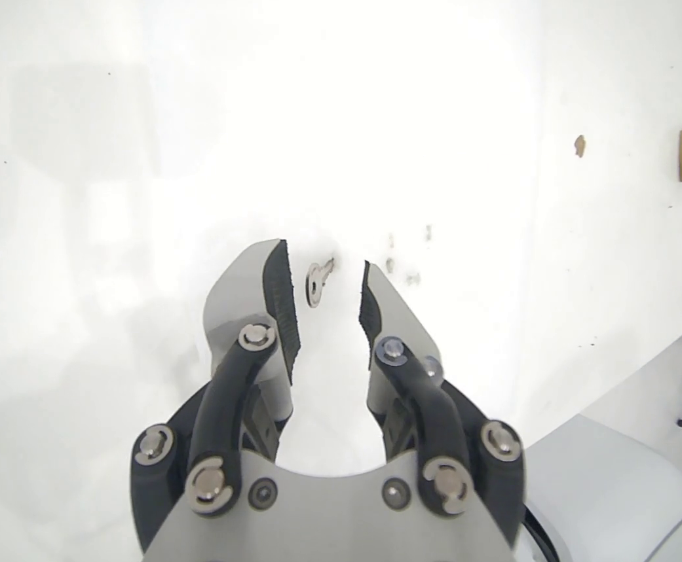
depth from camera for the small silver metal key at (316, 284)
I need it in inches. 6.0 inches.
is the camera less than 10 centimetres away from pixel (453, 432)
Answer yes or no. Yes.
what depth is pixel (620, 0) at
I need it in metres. 0.184 metres.
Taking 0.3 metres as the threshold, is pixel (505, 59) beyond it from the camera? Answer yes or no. No.
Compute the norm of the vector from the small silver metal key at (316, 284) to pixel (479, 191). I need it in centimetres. 11.1 centimetres.
